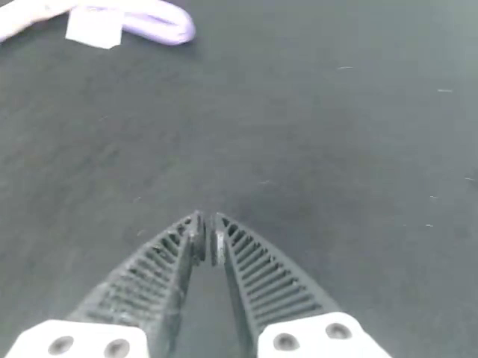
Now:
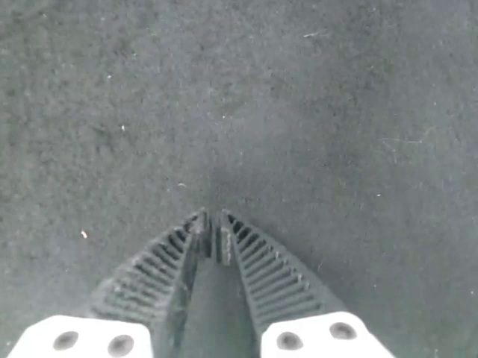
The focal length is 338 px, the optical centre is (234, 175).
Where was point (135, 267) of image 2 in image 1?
moved
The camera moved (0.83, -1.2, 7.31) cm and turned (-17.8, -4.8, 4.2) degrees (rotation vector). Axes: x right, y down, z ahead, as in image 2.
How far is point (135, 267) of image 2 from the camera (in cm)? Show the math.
Same point in image 1: it moved, so can't triangulate
Estimated depth ≈ 10.0 cm
